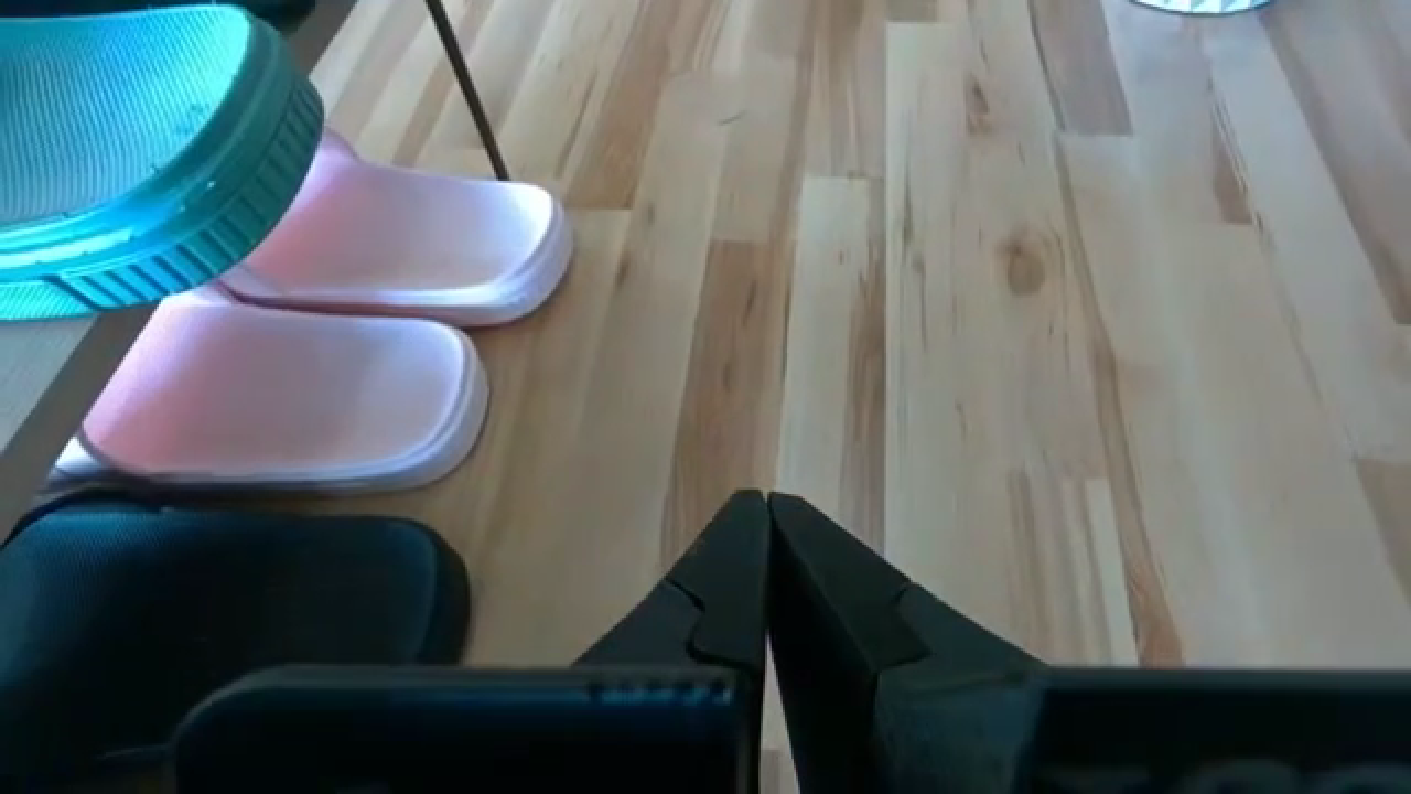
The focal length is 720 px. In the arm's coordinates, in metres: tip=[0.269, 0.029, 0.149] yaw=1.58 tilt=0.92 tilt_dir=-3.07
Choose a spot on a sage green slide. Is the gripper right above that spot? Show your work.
Sage green slide: pixel (159, 100)
Where the gripper would land: (778, 716)
Offset right in the picture ≈ -0.125 m
Offset up in the picture ≈ 0.091 m
Picture right, in the arm's axes = (cos(yaw), sin(yaw)) = (cos(1.58), sin(1.58)) = (-0.009, 1.000)
Picture up, in the arm's axes = (-sin(yaw), cos(yaw)) = (-1.000, -0.009)
Move = offset right * picture right + offset up * picture up = -0.125 * (-0.009, 1.000) + 0.091 * (-1.000, -0.009) = (-0.090, -0.126) m
New position = tip + move = (0.269, 0.029) + (-0.090, -0.126) = (0.179, -0.097) m
Distance to move = sqrt((-0.090)^2 + (-0.126)^2) = 0.155 m
Lined up (within 0.02 m)? 0.155 >= 0.02, so no
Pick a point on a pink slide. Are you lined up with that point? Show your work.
Pink slide: pixel (261, 398)
Where the gripper would land: (778, 716)
Offset right in the picture ≈ -0.217 m
Offset up in the picture ≈ 0.125 m
Picture right, in the arm's axes = (cos(yaw), sin(yaw)) = (cos(1.58), sin(1.58)) = (-0.009, 1.000)
Picture up, in the arm's axes = (-sin(yaw), cos(yaw)) = (-1.000, -0.009)
Move = offset right * picture right + offset up * picture up = -0.217 * (-0.009, 1.000) + 0.125 * (-1.000, -0.009) = (-0.123, -0.218) m
New position = tip + move = (0.269, 0.029) + (-0.123, -0.218) = (0.146, -0.189) m
Distance to move = sqrt((-0.123)^2 + (-0.218)^2) = 0.250 m
Lined up (within 0.02 m)? 0.250 >= 0.02, so no
